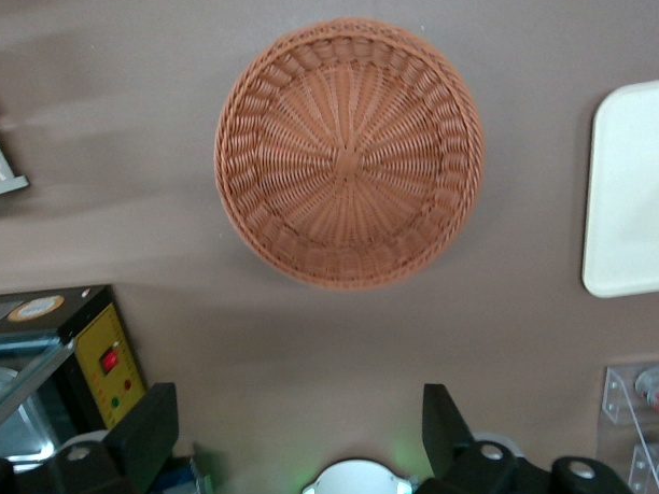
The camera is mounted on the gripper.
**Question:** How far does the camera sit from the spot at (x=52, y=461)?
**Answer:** 0.102 metres

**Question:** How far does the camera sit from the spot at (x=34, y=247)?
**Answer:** 0.569 metres

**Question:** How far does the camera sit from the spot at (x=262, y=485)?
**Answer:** 0.722 metres

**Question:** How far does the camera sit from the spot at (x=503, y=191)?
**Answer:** 0.519 metres

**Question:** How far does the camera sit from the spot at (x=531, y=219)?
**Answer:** 0.530 metres

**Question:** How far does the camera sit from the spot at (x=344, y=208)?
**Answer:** 0.521 metres

